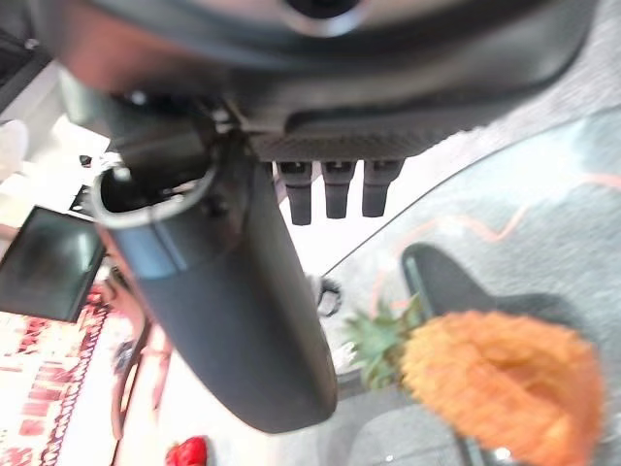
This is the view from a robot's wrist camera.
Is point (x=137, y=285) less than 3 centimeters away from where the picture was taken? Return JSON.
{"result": false}
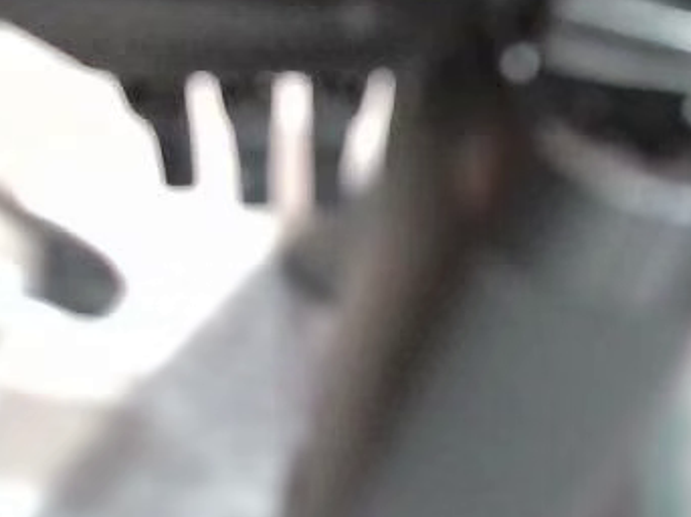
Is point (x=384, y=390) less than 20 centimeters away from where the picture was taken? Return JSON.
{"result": true}
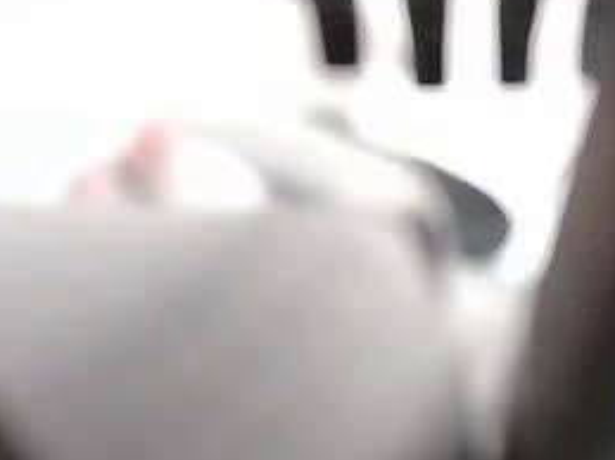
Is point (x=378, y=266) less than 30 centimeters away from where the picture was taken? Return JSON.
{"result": true}
